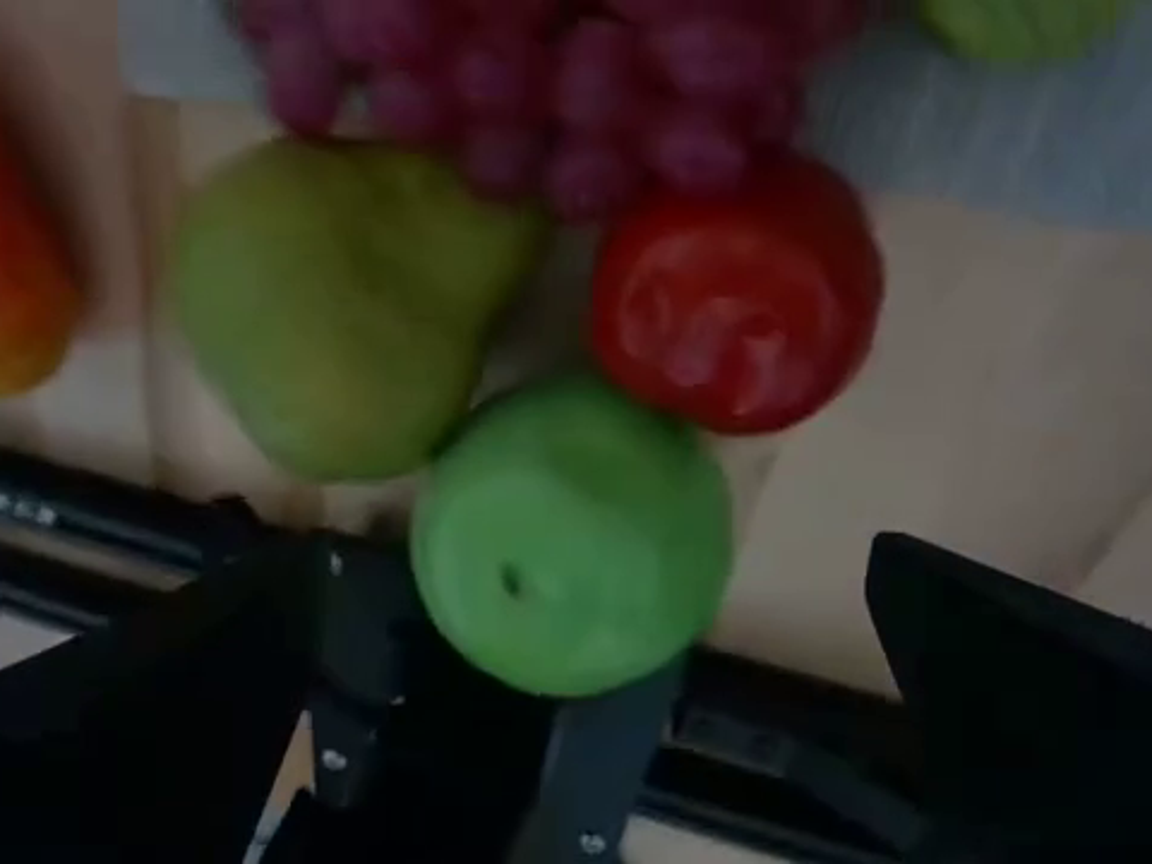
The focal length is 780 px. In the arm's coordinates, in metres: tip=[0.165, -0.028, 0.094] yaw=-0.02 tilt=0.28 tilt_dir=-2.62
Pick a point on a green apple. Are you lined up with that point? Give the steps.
Green apple: pixel (574, 505)
Going straight down, the gripper lands at: (666, 397)
Error right in the picture ~ -0.017 m
Error up in the picture ~ -0.021 m
Picture right, in the arm's axes = (cos(yaw), sin(yaw)) = (cos(-0.02), sin(-0.02)) = (1.000, -0.020)
Picture up, in the arm's axes = (-sin(yaw), cos(yaw)) = (0.020, 1.000)
Move = error right * picture right + error up * picture up = -0.017 * (1.000, -0.020) + (-0.021) * (0.020, 1.000) = (-0.017, -0.021) m
Goal = tip + move = (0.165, -0.028) + (-0.017, -0.021) = (0.148, -0.049) m
Length of the move = sqrt((-0.017)**2 + (-0.021)**2) = 0.027 m
Lined up (within 0.02 m)? 0.027 >= 0.02, so no
